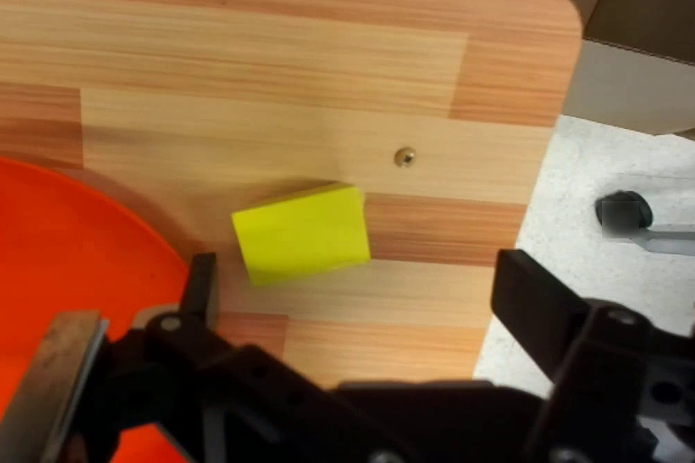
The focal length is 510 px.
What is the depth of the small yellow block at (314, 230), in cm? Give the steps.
Physical size ≈ 4.6 cm
Opposite edges: (240, 248), (364, 219)
Size in pixels = √((364 - 240)² + (248 - 219)²) = 127 px
Distance from the camera = focal length · physical size / size in pixels = 510 · 4.6 / 127 = 18.5 cm
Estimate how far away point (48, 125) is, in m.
0.18
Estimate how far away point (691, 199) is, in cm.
76.5
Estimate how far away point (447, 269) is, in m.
0.20
